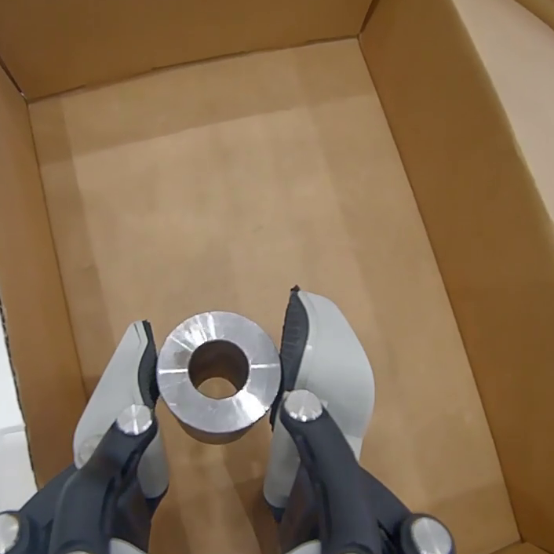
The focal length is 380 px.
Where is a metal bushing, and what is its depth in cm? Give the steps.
Position in the image: (177, 376)
Edges: (179, 325), (258, 420)
Apparent size = √((258 - 179)² + (420 - 325)²) = 124 px
Actual size ≈ 3.7 cm
Distance from the camera = focal length · actual size / apparent size = 380 · 3.7 / 124 = 11.3 cm
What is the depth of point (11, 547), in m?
0.066
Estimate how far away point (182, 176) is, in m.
0.205
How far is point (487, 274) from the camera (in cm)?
17.6
